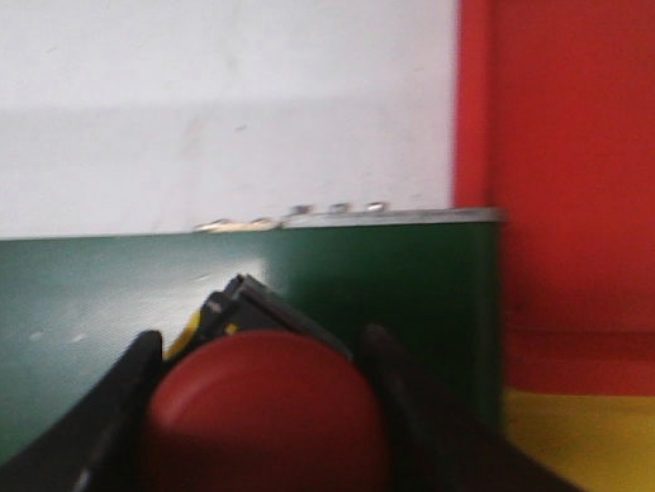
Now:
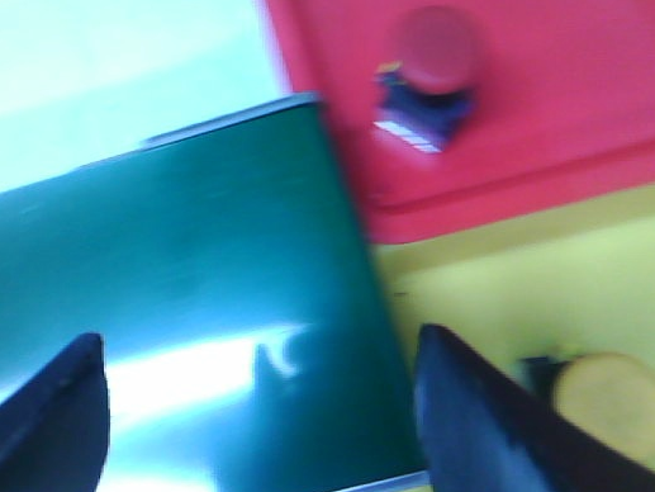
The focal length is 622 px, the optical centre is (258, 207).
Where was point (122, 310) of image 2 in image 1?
hidden
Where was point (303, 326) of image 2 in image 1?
hidden
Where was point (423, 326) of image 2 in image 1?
on the gripper
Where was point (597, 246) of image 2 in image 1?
out of view
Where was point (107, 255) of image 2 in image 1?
hidden
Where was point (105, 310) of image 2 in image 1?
hidden
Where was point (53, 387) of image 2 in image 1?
on the gripper
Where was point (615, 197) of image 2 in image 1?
out of view
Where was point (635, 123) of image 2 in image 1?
out of view
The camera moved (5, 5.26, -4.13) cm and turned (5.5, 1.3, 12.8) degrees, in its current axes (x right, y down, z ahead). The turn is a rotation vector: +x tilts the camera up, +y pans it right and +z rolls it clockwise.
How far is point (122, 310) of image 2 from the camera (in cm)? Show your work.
In image 1: hidden, so can't triangulate
Depth by eye ≈ 25.4 cm
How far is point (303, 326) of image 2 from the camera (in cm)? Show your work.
In image 1: hidden, so can't triangulate
Depth by eye ≈ 24.5 cm
